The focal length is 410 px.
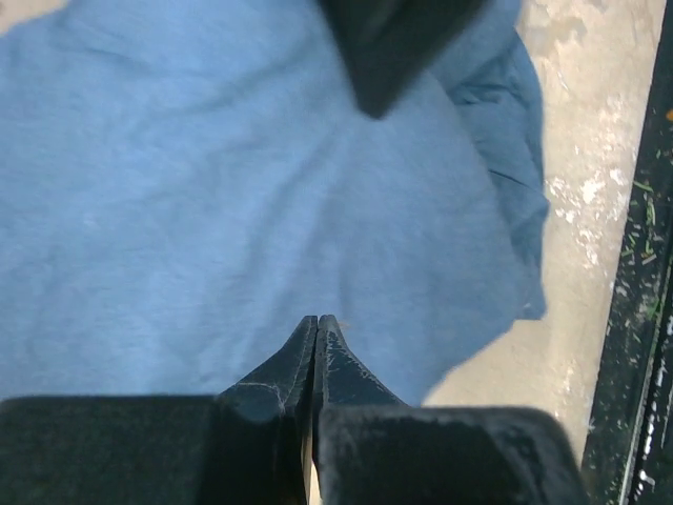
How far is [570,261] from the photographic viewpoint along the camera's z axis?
0.314m

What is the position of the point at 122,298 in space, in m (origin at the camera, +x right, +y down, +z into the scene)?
(-0.144, 0.028, 0.267)

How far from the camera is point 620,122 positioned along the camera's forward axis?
30.8cm

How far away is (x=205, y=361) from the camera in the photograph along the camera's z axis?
25.7 cm

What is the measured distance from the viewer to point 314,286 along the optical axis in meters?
0.226

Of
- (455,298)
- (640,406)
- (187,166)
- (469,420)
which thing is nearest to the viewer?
(469,420)

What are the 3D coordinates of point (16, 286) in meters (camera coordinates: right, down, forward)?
(-0.227, 0.021, 0.282)

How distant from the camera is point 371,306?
8.47 inches

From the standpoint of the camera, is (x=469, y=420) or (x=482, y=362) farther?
(x=482, y=362)

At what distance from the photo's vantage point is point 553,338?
12.41 inches

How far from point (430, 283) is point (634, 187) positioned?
217 mm

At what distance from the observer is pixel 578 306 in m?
0.312

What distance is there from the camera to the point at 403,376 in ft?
0.710

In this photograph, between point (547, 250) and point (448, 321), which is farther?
point (547, 250)

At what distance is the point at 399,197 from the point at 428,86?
0.060 m

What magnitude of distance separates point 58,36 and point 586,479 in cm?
49.4

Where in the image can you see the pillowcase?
(211, 188)

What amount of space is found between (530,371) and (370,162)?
0.725 feet
